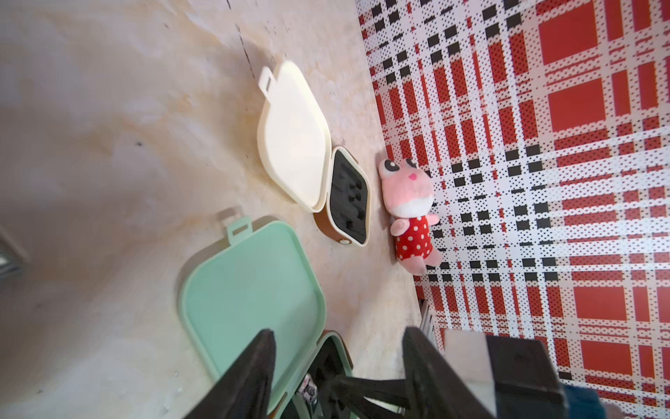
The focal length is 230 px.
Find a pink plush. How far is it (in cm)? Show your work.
Position in the image: (406, 181)
Endpoints: (402, 161), (423, 273)
Apparent size = sqrt((423 - 402)^2 + (273 - 161)^2) = 114 px
Real size: about 19.6 cm
Distance = focal length * real size / apparent size = 230 * 19.6 / 114 = 39.5 cm
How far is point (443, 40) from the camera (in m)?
0.484
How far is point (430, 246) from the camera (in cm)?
44.8
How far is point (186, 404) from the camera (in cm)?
13.1
